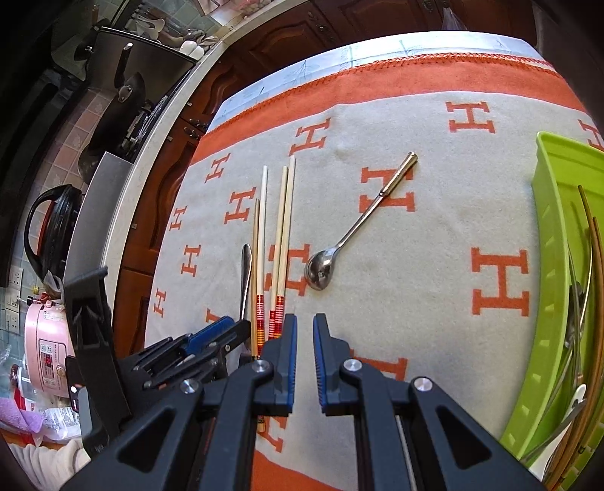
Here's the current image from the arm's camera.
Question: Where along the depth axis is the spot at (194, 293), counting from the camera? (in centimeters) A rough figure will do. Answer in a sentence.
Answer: The distance between the lens and the spot at (194, 293) is 28 cm.

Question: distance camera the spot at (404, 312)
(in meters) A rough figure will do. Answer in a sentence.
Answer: The range from the camera to the spot at (404, 312) is 0.14 m.

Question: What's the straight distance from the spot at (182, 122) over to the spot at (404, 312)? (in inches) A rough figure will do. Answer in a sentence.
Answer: From the spot at (182, 122) to the spot at (404, 312) it is 26 in.

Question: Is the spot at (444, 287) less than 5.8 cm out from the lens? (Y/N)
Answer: N

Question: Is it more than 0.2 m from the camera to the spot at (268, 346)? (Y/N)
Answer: N

